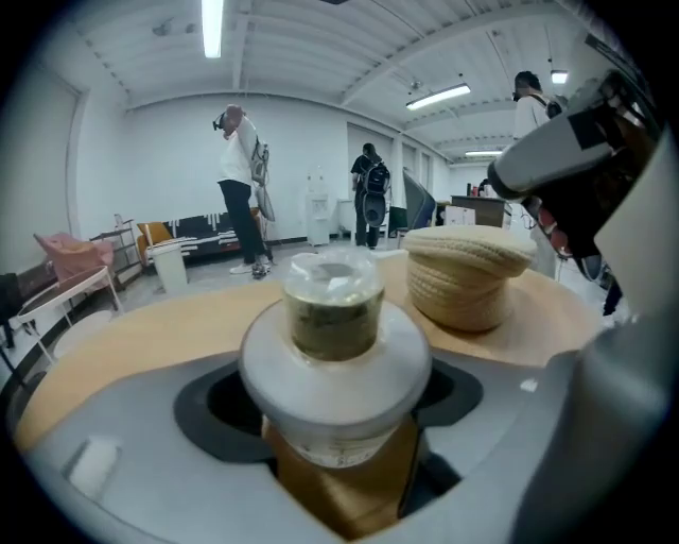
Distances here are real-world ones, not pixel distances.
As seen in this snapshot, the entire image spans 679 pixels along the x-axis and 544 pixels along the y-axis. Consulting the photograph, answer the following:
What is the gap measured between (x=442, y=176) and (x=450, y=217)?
6388mm

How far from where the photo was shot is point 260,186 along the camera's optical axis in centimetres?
145.8

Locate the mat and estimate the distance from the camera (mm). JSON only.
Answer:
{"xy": [468, 272], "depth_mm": 119}

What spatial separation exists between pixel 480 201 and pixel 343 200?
8.212 feet

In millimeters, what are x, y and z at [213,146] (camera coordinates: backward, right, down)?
(-1761, -1958, -1953)

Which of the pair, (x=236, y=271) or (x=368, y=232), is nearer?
(x=236, y=271)

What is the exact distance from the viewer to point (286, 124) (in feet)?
7.263

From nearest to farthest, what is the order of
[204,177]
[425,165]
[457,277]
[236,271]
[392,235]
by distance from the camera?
[457,277] < [236,271] < [204,177] < [392,235] < [425,165]

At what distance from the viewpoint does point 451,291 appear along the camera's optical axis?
0.135m

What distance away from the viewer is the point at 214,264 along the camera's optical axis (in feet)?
5.911

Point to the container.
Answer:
[333,341]

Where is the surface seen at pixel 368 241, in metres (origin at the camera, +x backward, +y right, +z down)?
(-2.471, 0.485, -0.441)

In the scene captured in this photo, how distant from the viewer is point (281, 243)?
2893 mm

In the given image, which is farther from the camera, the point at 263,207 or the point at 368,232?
the point at 368,232

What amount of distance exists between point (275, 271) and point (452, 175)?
683.9 centimetres

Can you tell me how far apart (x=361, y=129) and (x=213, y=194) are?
3.412 m

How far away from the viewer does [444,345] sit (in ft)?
0.421

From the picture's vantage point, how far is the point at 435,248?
0.137 meters

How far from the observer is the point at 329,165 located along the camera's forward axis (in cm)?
287.6
